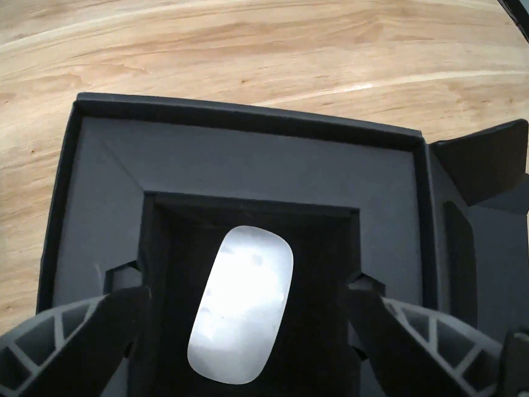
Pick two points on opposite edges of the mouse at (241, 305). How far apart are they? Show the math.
Real size ≈ 5.7 cm
Opposite edges: (203, 293), (282, 319)
Apparent size = √((282 - 203)² + (319 - 293)²) = 83 px
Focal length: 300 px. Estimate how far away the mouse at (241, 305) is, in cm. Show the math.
Distance from the camera = focal length × real size / apparent size = 300 × 5.7 / 83 = 20.6 cm
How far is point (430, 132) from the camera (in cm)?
36.8
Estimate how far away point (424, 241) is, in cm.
17.2
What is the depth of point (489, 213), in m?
0.338
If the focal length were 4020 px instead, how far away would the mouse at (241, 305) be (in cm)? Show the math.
Distance from the camera = focal length × real size / apparent size = 4020 × 5.7 / 83 = 276.1 cm
